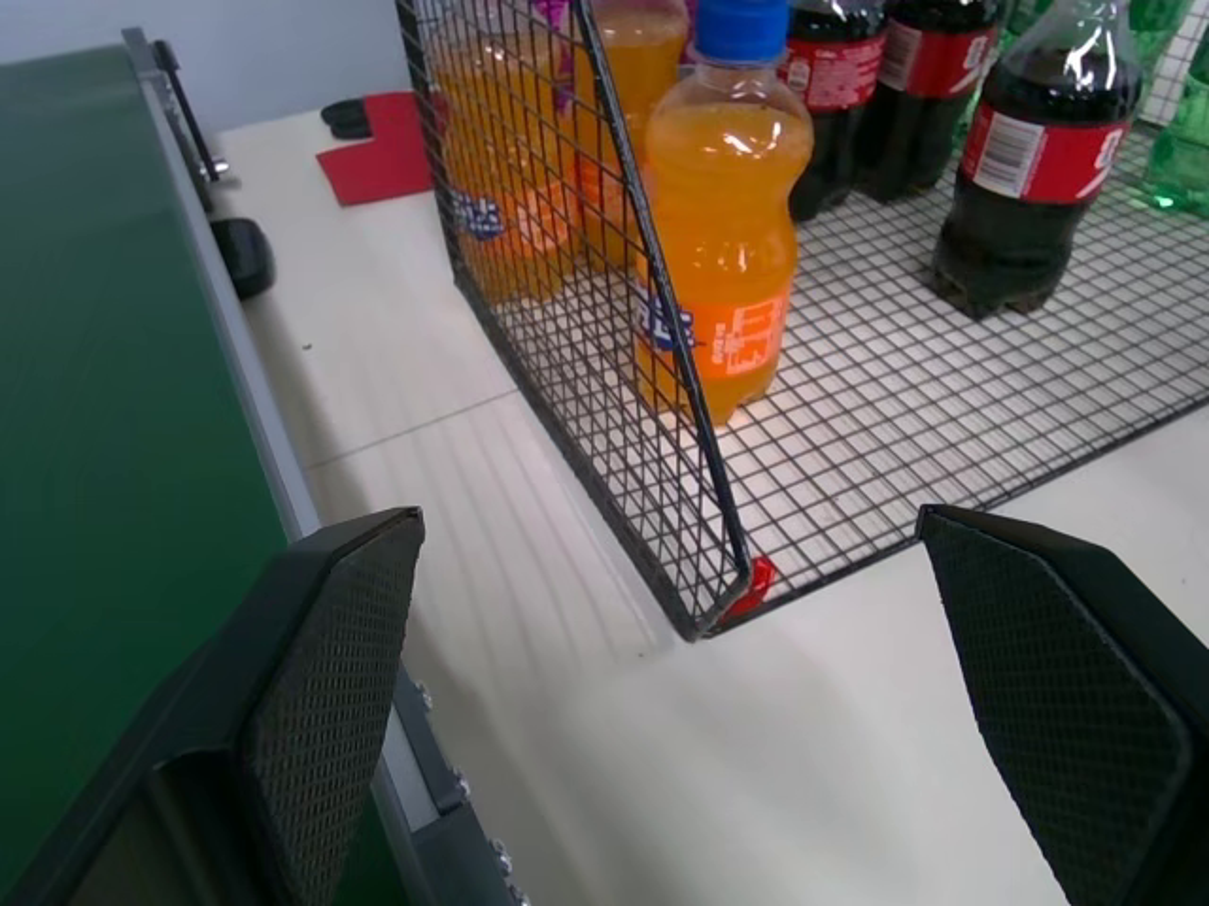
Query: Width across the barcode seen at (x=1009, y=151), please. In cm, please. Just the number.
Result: 2
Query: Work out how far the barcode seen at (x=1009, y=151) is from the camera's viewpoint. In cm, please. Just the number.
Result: 31
